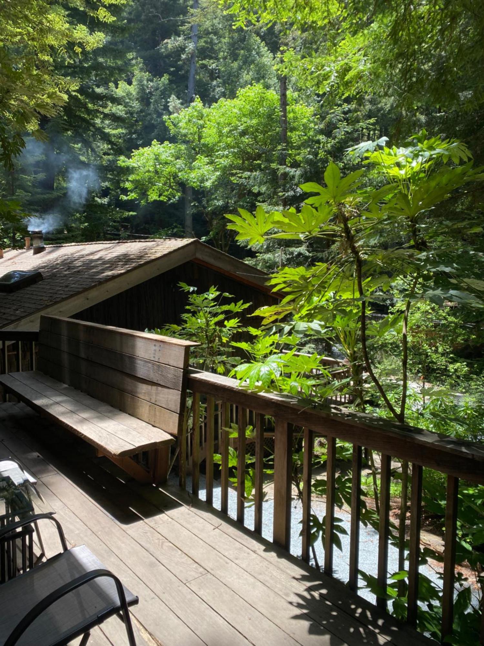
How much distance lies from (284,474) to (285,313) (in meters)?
0.81

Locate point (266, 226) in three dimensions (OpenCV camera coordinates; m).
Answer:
(0.10, -0.40, 2.02)

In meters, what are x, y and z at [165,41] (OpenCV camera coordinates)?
(-4.79, -17.65, 30.86)

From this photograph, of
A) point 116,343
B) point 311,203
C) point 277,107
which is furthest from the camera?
point 277,107

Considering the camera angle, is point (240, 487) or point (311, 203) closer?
point (311, 203)

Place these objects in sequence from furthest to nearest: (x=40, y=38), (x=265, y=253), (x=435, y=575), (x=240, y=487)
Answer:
(x=265, y=253)
(x=40, y=38)
(x=435, y=575)
(x=240, y=487)

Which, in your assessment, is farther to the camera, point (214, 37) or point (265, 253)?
point (214, 37)

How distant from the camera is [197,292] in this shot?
9.41m

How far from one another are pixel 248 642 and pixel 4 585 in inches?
34.4

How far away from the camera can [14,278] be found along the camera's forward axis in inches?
338

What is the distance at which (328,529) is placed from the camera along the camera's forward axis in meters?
2.17

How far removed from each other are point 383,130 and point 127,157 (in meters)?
14.3

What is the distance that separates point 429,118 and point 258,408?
27.3 feet

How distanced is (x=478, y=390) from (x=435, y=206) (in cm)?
370

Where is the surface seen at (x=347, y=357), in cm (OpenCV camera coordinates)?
(50, 16, 234)

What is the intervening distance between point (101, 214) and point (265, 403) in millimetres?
22820

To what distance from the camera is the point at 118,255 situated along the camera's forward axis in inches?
347

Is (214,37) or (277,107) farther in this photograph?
(214,37)

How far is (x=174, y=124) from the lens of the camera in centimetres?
2820

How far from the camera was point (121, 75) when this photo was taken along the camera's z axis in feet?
69.6

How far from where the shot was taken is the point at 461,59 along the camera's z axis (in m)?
4.68

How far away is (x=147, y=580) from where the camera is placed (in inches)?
84.7

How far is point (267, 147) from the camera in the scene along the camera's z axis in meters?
21.5
